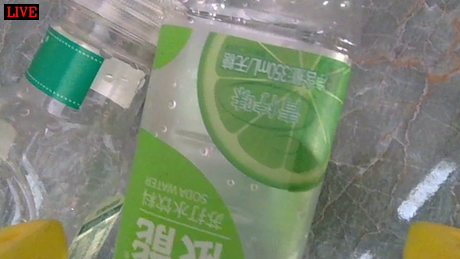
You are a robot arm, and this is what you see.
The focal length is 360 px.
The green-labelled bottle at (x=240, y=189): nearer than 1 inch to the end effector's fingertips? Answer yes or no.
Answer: yes
